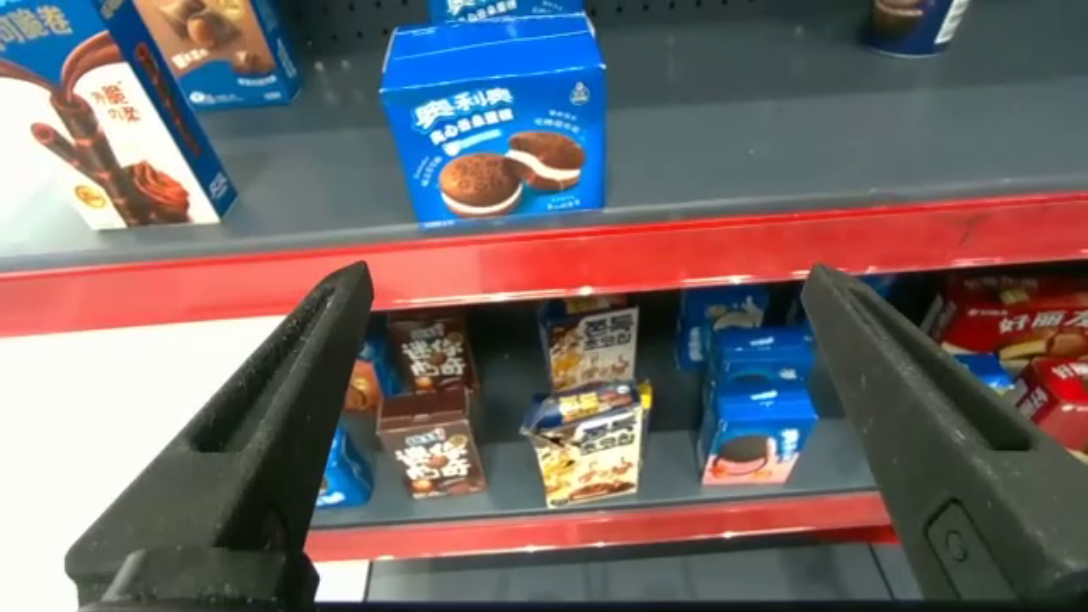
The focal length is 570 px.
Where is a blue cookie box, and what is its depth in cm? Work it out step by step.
Position in the image: (488, 79)
Edges: (391, 129), (604, 112)
Span in the image = sqrt((604 - 391)**2 + (129 - 112)**2) = 214 px
Actual span ~ 10.4 cm
Depth = focal length * actual span / span in the image = 570 * 10.4 / 214 = 27.7 cm
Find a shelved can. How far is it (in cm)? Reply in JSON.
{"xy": [912, 26], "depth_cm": 41.9}
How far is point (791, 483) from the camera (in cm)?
63.2
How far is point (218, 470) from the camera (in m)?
0.07
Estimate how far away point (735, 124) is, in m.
0.38
